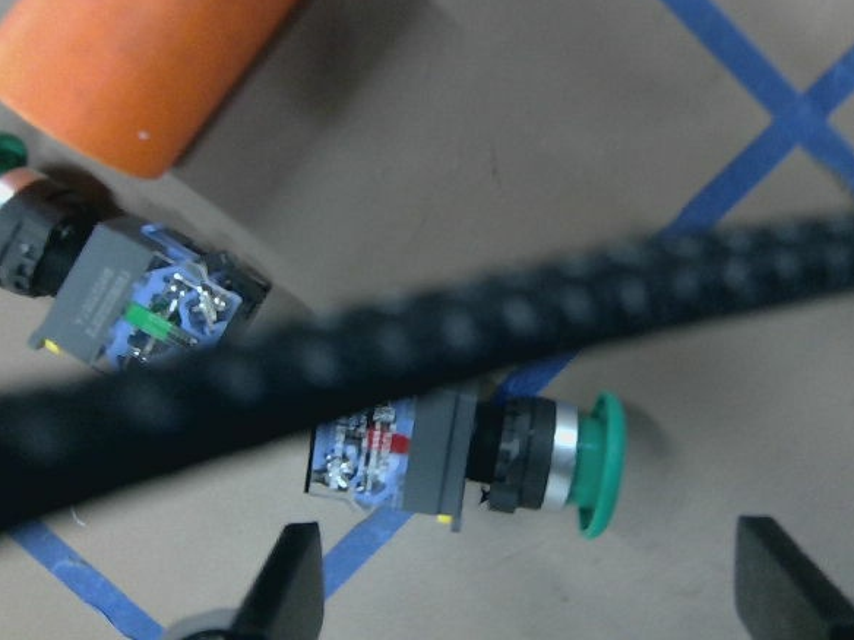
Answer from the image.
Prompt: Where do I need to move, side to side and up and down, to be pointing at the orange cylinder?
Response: Left 3 inches, then up 4 inches.

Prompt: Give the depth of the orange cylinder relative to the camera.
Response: 6 inches.

